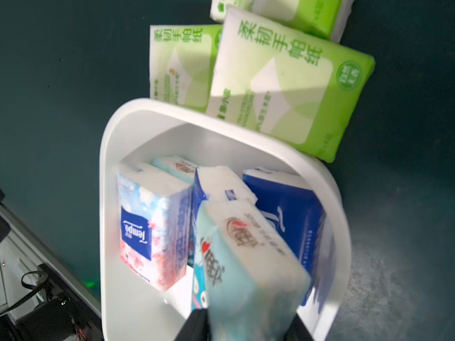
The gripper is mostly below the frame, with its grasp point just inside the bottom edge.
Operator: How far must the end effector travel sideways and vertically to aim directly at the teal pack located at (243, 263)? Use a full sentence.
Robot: To center the teal pack located at (243, 263) on the tool axis, the gripper moves 2 mm left and 35 mm up.
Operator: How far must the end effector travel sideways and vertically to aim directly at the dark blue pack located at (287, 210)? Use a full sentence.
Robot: To center the dark blue pack located at (287, 210) on the tool axis, the gripper moves 25 mm right and 18 mm up.
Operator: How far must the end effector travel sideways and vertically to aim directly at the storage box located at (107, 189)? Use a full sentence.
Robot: To center the storage box located at (107, 189) on the tool axis, the gripper moves 96 mm left and 14 mm up.
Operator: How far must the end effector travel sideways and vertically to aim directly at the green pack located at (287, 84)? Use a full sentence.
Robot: To center the green pack located at (287, 84) on the tool axis, the gripper moves 20 mm right and 80 mm up.
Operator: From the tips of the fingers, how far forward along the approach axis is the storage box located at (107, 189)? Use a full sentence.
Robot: The forward offset of the storage box located at (107, 189) from the gripper's fingertips along the tool axis is 88 mm.
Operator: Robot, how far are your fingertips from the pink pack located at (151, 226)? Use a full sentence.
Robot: Measured at the fingertips, my distance to the pink pack located at (151, 226) is 91 mm.
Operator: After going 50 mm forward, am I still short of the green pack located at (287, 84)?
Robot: Yes
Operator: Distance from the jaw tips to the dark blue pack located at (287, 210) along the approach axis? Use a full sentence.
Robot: Moving straight along its axis, the tool tip reaches the level of the dark blue pack located at (287, 210) after 56 mm.
